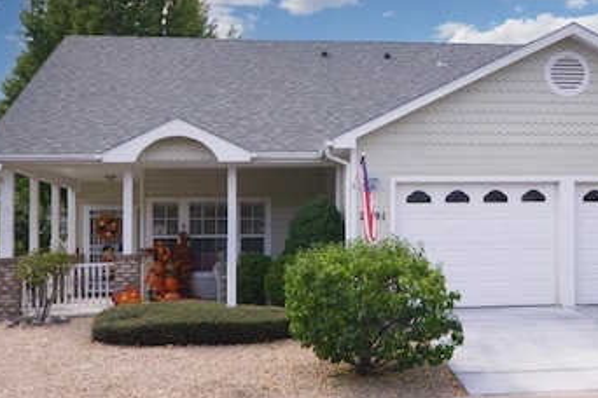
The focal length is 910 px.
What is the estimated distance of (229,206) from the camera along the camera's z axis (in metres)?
16.6

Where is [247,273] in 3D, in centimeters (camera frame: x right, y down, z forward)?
(-92, 135, 1686)

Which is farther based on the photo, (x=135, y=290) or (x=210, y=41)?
(x=210, y=41)

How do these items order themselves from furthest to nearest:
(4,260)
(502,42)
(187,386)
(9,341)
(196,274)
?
(502,42) > (196,274) > (4,260) > (9,341) > (187,386)

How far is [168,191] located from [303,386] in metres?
10.7

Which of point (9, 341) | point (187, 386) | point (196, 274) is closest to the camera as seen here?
point (187, 386)

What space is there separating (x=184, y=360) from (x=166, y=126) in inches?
222

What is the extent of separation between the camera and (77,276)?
1650 cm

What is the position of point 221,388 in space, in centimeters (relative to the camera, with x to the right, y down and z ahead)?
(-80, 198, 974)

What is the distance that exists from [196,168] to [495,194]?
6341 mm

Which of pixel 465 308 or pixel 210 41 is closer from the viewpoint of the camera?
pixel 465 308

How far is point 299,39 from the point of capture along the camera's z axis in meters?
23.2

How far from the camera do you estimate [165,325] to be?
12.4m

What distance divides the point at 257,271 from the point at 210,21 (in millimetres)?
24425

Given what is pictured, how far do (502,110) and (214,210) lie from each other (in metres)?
7.59

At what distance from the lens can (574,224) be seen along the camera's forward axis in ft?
47.8

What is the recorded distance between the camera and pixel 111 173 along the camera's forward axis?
19061 mm

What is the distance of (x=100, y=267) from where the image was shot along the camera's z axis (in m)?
16.7

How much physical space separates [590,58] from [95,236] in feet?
38.2

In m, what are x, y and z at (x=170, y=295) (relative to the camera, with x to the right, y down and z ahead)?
(-2.35, 1.79, 17.27)

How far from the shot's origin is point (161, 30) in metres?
34.8

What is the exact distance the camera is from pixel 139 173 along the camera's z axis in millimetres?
19336

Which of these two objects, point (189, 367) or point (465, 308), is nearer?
point (189, 367)
